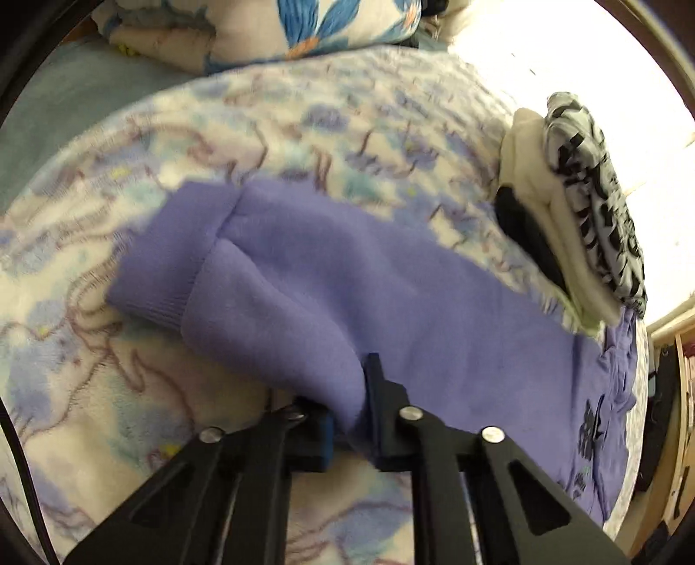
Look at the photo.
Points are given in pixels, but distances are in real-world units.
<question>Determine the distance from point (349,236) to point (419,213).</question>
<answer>83 mm</answer>
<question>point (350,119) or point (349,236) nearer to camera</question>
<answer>point (349,236)</answer>
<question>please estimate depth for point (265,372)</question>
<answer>87 mm</answer>
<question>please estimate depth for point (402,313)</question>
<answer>137 mm</answer>
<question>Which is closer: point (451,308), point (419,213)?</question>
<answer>point (451,308)</answer>
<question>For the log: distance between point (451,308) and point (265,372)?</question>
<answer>117 mm</answer>
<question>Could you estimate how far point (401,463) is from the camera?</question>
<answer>65 mm</answer>
